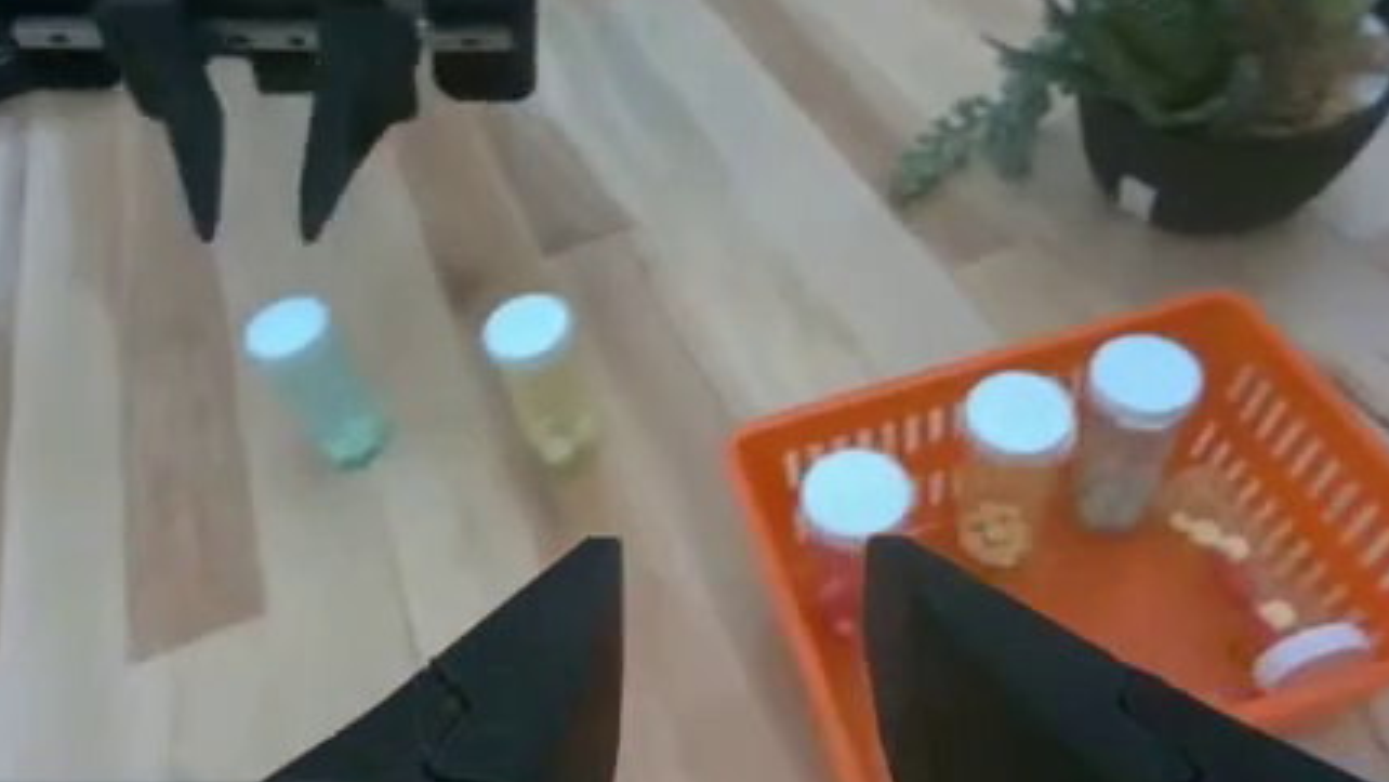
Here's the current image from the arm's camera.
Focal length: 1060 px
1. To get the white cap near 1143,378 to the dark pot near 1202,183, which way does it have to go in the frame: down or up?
up
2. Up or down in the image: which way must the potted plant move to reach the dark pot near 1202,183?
down
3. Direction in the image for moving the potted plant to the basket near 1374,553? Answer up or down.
down
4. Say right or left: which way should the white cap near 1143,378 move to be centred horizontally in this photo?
left
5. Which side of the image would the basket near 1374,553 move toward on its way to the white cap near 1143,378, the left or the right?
left
